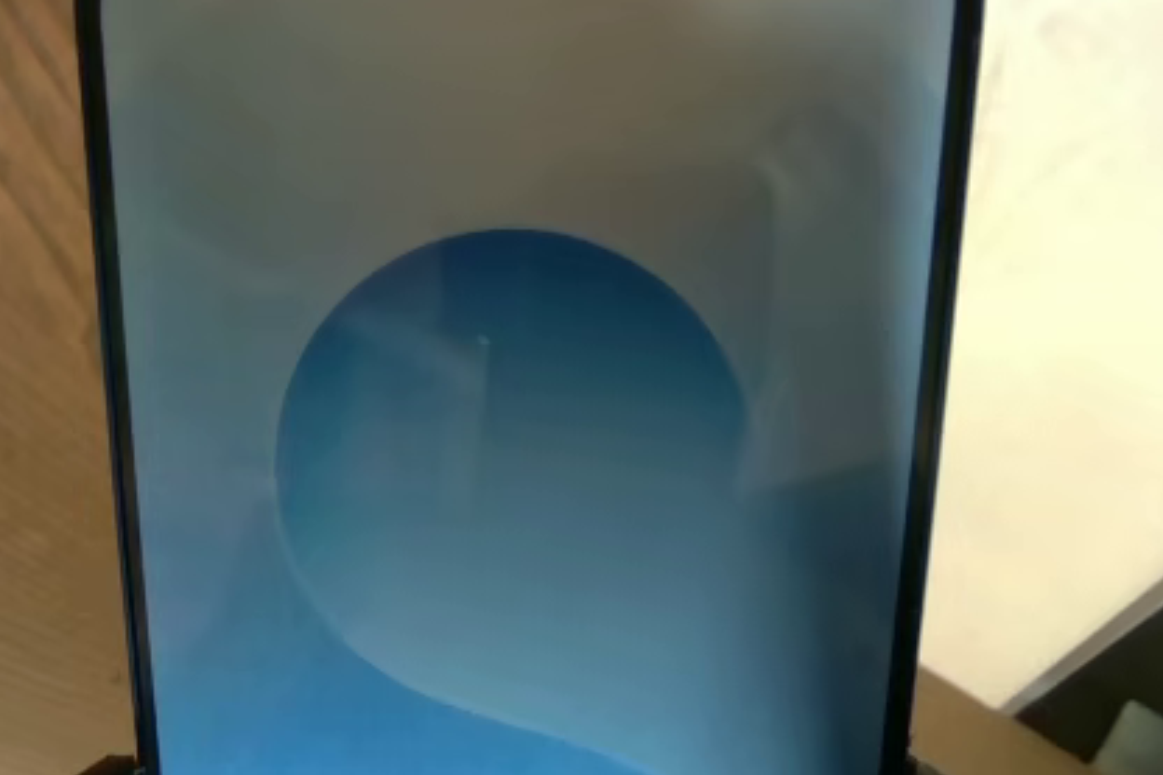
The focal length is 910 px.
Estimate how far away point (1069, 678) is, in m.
0.898
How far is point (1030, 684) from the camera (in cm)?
86.0
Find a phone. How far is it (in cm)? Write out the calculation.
Position in the image: (529, 233)
Edge pixels: (116, 489), (932, 489)
Size in pixels = 932 − 116 = 816 px
Actual size ≈ 7.6 cm
Distance = focal length × actual size ÷ size in pixels = 910 × 7.6 ÷ 816 = 8.5 cm
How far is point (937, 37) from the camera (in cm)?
7.5
